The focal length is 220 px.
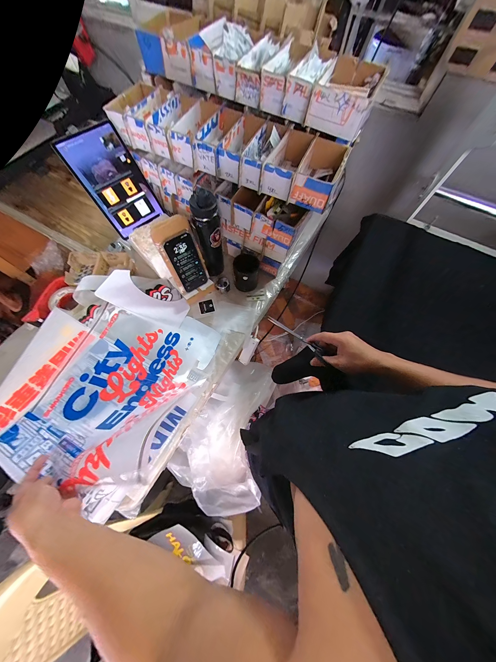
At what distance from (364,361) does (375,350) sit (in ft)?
0.11

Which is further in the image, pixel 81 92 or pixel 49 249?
pixel 49 249

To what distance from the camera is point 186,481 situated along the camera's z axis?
760mm

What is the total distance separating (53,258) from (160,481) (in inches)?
68.08

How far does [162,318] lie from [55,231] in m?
0.63

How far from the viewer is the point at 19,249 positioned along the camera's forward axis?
1475mm

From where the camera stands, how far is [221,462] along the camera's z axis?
748mm

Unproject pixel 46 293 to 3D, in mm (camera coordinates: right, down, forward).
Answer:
(-601, -112, 638)

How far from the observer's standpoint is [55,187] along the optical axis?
0.96 metres

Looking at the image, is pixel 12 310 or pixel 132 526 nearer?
pixel 132 526

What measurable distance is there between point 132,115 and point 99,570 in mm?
897

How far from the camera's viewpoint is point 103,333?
604 millimetres

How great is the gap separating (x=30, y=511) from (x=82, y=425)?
18.9 cm

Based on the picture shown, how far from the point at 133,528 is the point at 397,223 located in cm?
128.8

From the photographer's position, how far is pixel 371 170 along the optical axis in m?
0.91

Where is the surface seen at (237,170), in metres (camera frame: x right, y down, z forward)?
(-0.027, -0.401, 0.536)

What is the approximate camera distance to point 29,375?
52.4 centimetres

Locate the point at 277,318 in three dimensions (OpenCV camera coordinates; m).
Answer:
(0.208, -0.089, 1.533)

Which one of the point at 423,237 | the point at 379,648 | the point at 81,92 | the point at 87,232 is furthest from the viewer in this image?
the point at 81,92

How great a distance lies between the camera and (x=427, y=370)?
1.258 ft

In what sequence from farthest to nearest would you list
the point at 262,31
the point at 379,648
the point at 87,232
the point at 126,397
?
the point at 87,232, the point at 262,31, the point at 126,397, the point at 379,648

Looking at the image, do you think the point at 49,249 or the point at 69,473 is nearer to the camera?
the point at 69,473

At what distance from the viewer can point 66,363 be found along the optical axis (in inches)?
21.72
